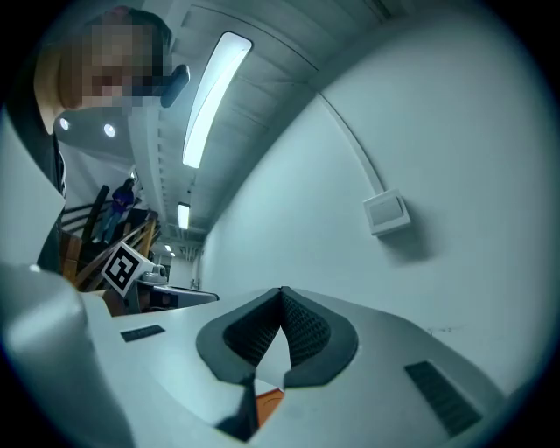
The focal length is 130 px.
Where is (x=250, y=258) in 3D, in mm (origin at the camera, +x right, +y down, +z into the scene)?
(-186, 220, 805)

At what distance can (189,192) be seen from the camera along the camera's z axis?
2.079m

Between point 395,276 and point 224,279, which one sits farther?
point 224,279

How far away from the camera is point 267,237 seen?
0.697m

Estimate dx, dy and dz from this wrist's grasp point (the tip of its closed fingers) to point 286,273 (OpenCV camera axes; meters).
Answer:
(0.032, 0.147, 0.404)

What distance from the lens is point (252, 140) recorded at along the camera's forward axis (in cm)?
133.5

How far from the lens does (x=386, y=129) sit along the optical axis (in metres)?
0.284

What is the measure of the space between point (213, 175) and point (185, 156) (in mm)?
777

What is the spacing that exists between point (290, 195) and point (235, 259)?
0.719 meters

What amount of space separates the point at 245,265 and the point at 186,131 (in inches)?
45.14

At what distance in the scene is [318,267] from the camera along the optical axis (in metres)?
0.401

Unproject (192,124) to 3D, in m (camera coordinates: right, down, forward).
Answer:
(-0.672, -0.762, 0.766)

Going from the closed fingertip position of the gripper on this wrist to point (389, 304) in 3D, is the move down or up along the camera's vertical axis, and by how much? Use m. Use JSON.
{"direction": "down", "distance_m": 0.124}

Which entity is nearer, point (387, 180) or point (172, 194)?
point (387, 180)

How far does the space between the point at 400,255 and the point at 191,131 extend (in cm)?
139.1

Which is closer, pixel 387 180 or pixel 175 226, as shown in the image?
pixel 387 180

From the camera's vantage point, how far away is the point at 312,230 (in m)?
0.456

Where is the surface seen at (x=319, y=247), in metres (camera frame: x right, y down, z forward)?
(0.128, 0.076, 0.415)

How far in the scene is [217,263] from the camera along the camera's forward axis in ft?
5.068

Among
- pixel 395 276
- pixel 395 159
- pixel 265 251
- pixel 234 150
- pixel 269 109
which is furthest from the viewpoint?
pixel 234 150

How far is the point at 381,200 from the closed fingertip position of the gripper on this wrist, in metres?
0.288

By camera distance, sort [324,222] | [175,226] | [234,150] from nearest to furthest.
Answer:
1. [324,222]
2. [234,150]
3. [175,226]

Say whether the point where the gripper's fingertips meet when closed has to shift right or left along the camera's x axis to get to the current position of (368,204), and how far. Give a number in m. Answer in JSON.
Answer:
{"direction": "right", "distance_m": 0.212}

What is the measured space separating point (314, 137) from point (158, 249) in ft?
18.797

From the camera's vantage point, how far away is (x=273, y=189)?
76.8cm

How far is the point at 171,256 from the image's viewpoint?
4.032 meters

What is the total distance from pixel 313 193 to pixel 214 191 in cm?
211.7
